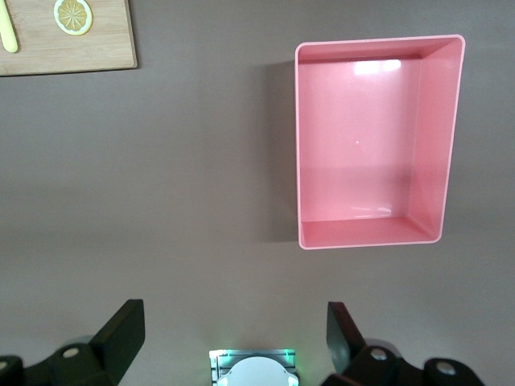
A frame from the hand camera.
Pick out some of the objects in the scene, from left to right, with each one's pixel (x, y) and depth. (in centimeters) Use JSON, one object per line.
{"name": "wooden cutting board", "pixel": [43, 47], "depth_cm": 51.3}
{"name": "pink plastic bin", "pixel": [376, 118], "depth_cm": 55.7}

